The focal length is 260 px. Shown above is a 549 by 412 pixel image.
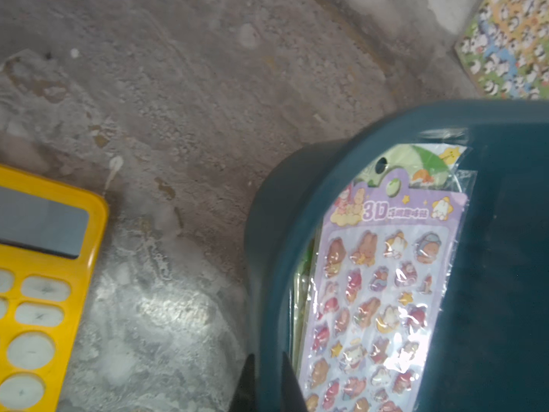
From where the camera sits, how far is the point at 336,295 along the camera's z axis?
0.122 meters

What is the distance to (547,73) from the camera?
0.204 metres

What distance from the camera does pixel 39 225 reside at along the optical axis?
99mm

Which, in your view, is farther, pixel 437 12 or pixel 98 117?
pixel 437 12

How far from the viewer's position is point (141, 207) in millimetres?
124

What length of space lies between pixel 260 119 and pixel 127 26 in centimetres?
6.8

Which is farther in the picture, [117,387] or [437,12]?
[437,12]

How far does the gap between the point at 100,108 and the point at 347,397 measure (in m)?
0.183

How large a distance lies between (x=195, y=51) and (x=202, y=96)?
1.9 cm

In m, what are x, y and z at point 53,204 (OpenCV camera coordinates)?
(-0.088, 0.000, 0.099)

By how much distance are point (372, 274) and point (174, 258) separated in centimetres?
10.2

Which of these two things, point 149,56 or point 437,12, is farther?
point 437,12

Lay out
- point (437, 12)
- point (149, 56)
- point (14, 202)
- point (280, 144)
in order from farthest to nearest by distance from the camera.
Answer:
point (437, 12) → point (280, 144) → point (149, 56) → point (14, 202)

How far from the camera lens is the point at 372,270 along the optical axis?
0.129 m

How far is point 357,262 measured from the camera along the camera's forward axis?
123 mm

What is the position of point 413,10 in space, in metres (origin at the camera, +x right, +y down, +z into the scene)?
(0.082, -0.108, 0.161)

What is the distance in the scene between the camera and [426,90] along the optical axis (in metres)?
0.173

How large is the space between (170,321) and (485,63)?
256 millimetres

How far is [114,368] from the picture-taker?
0.129m

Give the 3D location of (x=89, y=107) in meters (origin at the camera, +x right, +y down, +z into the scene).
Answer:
(-0.080, -0.040, 0.111)

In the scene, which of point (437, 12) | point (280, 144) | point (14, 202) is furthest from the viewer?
point (437, 12)

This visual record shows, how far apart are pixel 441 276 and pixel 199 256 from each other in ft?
0.440

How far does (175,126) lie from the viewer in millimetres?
124
